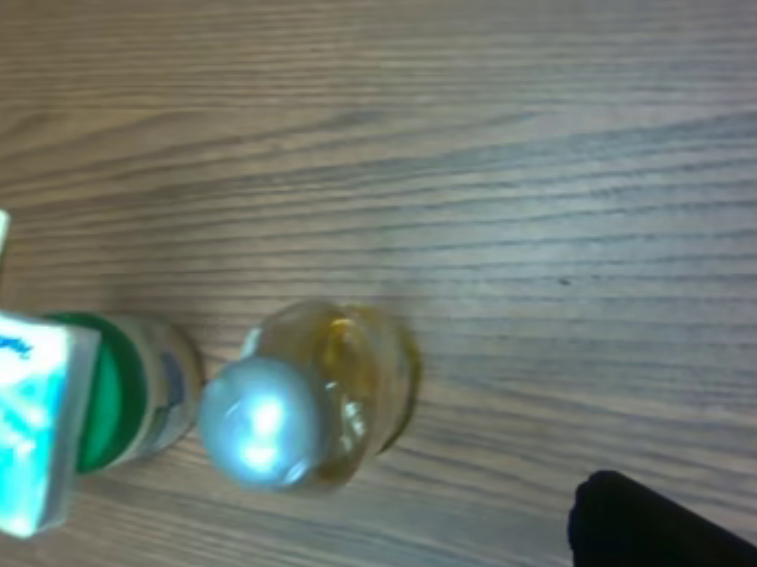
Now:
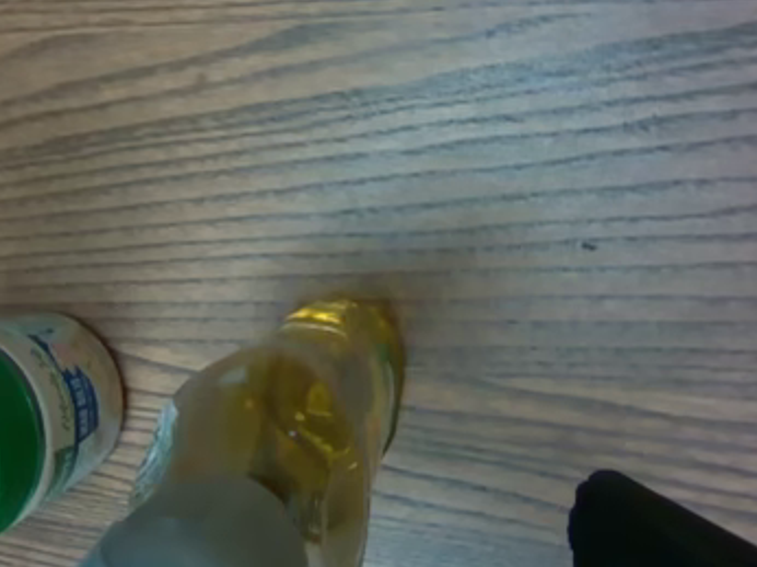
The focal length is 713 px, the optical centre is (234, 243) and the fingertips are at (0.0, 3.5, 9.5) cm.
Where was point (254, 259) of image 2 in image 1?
[309, 283]
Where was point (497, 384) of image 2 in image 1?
[492, 385]
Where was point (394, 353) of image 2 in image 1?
[412, 356]
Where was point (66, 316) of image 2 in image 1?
[162, 320]
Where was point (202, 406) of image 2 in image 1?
[276, 328]
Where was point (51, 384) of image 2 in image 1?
[154, 358]
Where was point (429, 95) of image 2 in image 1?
[447, 165]
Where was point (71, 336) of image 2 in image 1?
[166, 332]
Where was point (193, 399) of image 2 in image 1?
[266, 324]
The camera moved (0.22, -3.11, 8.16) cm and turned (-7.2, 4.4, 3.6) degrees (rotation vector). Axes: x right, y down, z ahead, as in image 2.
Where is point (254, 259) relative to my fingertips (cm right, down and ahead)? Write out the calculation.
Same point in image 1: (309, 283)
Lens distortion: small
Without the rotation = (309, 283) rotated by (7.2, -4.4, -3.6) degrees = (254, 190)
Parallax in y = 190 - 259 = -69 px
Pixels from centre = 190 - 243 = -53 px
Depth = (focal length * move down - pixels from centre * move ahead) / parallax = (713 * (-3.11) - (-53) * 8.16) / (-69) = (-2217.43 - (-432.48)) / (-69) = -1784.95 / (-69) = 25.9 cm
Right of the camera = (x - centre x) * depth / focal length = (254 - 234) * 25.9 / 713 = 0.7 cm
Down from the camera = (y - centre y) * depth / focal length = (259 - 243) * 25.9 / 713 = 0.6 cm
Offset = (right, down, depth) - fingertips = (0.7, 0.6, 25.9) - (0.0, 3.5, 9.5) = (0.7, -2.9, 16.4) cm
Between the fingers? no
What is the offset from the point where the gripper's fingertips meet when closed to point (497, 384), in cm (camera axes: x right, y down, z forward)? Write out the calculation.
Same point in image 1: (492, 385)
Lens distortion: small
Without the rotation = (492, 385) rotated by (7.2, -4.4, -3.6) degrees = (433, 277)
Parallax in y = 277 - 384 = -107 px
Pixels from centre = 277 - 243 = 34 px
Depth = (focal length * move down - pixels from centre * move ahead) / parallax = (713 * (-3.11) - 34 * 8.16) / (-107) = (-2217.43 - 277.44) / (-107) = -2494.87 / (-107) = 23.3 cm
Right of the camera = (x - centre x) * depth / focal length = (497 - 234) * 23.3 / 713 = 8.6 cm
Down from the camera = (y - centre y) * depth / focal length = (384 - 243) * 23.3 / 713 = 4.6 cm
Offset = (right, down, depth) - fingertips = (8.6, 4.6, 23.3) - (0.0, 3.5, 9.5) = (8.6, 1.1, 13.8) cm
Between the fingers? no
